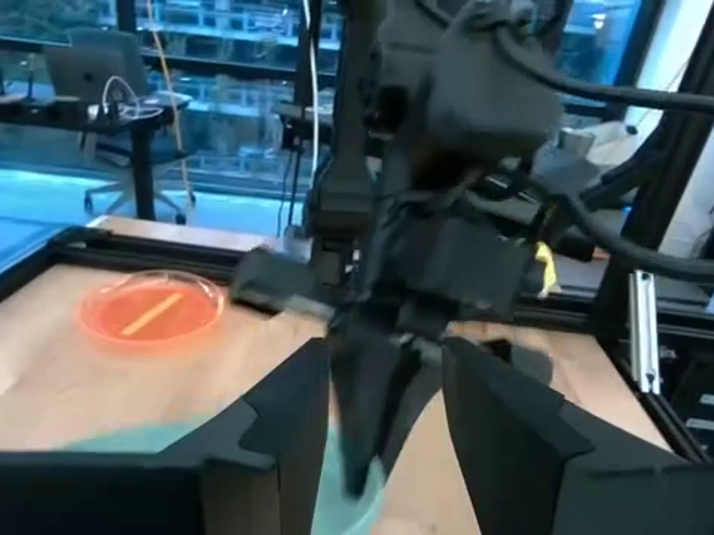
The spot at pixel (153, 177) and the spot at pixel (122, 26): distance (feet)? about 4.7 feet
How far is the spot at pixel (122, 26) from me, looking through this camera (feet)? about 9.8 feet
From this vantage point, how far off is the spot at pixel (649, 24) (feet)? about 9.8 feet
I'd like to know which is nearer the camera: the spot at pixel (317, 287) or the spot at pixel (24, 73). the spot at pixel (317, 287)
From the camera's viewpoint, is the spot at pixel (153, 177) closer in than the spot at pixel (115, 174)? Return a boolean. true
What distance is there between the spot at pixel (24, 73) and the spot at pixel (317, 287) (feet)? about 12.4 feet
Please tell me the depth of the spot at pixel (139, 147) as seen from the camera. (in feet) about 6.9 feet
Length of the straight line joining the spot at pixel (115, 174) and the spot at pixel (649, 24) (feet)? about 11.6 feet
